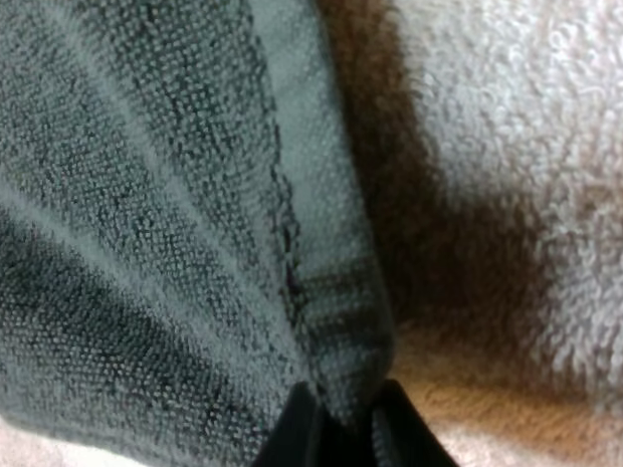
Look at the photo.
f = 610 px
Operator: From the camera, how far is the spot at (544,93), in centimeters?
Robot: 9.9 centimetres
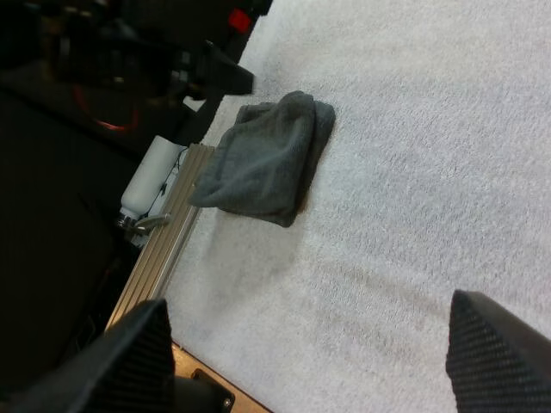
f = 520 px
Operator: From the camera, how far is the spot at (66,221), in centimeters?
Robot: 122.7 centimetres
